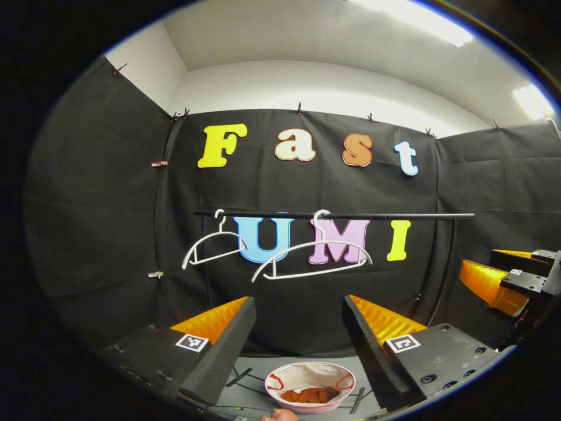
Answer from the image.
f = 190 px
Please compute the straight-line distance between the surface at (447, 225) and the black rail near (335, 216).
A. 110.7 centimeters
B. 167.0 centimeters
A
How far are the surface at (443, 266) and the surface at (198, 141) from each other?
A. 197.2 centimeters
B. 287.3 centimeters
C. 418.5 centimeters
A
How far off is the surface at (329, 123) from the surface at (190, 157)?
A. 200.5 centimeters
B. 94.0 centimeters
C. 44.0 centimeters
B
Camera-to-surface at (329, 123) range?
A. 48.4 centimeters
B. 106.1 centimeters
B
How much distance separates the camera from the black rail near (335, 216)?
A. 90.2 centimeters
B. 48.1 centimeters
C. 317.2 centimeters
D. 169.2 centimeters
B
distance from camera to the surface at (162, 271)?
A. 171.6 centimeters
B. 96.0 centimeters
B
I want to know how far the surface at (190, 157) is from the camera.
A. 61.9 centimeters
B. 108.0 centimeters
B
